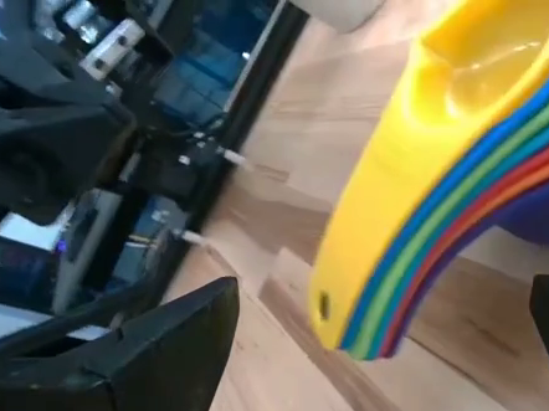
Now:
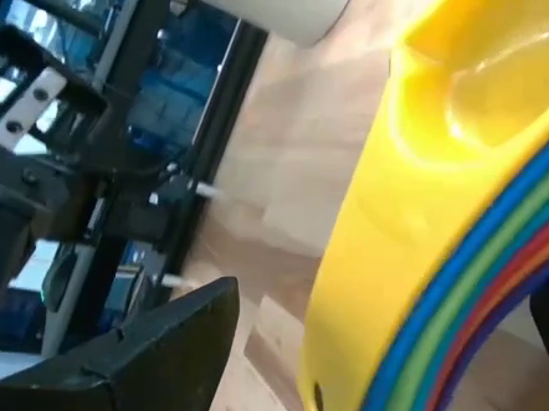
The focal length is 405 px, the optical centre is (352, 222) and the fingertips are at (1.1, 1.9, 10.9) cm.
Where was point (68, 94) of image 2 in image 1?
[142, 43]
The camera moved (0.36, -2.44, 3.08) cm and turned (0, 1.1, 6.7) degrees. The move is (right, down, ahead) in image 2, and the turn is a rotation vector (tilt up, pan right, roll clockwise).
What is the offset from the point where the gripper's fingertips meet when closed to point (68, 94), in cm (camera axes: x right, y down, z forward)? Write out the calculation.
Match in image 1: (142, 43)
Lens distortion: small
Without the rotation = (142, 43) rotated by (0, -1.1, -6.7) degrees = (112, 68)
Disparity in x = 112 − 68 = 44 px
Pixels from centre = 112 − 352 = -240 px
Depth = (focal length × move right − pixels from centre × move ahead) / disparity = (405 × 0.36 − (-240) × 3.08) / 44 = (145.8 − (-739.2)) / 44 = 885 / 44 = 20.1 cm
Right of the camera ≈ -14.3 cm
Down from the camera ≈ -6.4 cm
Offset = (right, down, depth) − fingertips = (-14.3, -6.4, 20.1) − (1.1, 1.9, 10.9) = (-15.4, -8.3, 9.2) cm
Between the fingers? no
